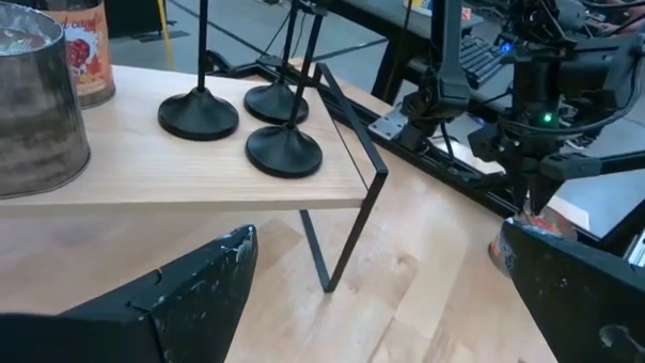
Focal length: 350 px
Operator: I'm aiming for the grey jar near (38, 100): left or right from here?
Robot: From what I can see, left.
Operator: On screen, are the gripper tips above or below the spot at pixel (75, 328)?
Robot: In the picture, the gripper tips are above the spot at pixel (75, 328).
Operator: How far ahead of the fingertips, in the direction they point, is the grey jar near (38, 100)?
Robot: Estimated 3.5 in.
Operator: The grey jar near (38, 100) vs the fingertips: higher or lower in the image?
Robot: In the image, the grey jar near (38, 100) appears higher than the fingertips.
